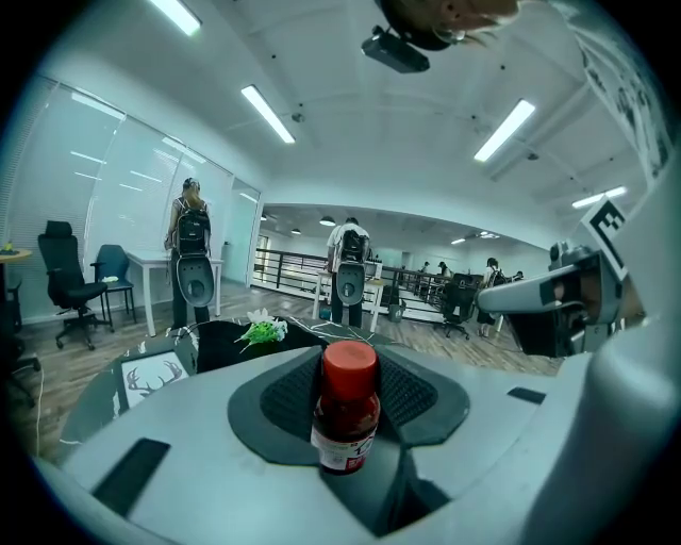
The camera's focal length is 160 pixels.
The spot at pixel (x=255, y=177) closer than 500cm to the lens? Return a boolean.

True

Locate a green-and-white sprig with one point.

(x=261, y=331)

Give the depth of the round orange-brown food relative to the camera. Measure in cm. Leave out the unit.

Not in this picture

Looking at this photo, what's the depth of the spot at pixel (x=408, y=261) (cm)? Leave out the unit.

478

